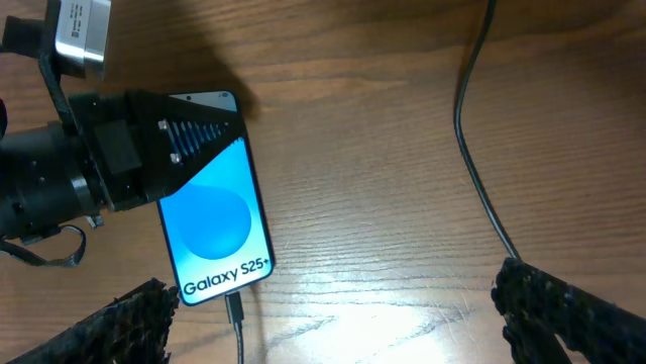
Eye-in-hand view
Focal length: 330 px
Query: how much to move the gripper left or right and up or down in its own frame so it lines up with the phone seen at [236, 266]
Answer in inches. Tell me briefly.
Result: Move 2.8 in to the left and 4.2 in down.
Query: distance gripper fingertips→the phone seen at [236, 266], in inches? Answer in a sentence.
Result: The gap from the gripper tips to the phone seen at [236, 266] is around 7.7 in.
